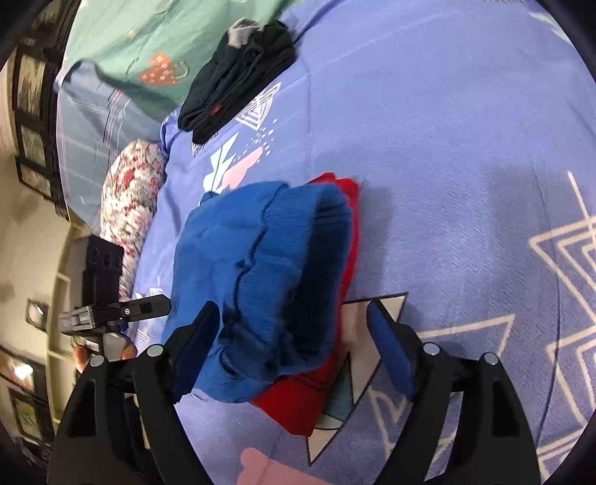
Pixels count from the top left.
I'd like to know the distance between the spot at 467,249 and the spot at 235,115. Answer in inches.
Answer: 15.9
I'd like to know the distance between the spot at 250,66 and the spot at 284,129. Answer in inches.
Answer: 6.7
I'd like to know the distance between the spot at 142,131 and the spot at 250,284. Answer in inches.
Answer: 34.1
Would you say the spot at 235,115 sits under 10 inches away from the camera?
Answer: no
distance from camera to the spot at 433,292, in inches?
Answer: 3.9
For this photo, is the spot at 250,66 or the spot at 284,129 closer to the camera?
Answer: spot at 284,129
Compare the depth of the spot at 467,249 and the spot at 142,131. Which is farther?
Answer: spot at 142,131
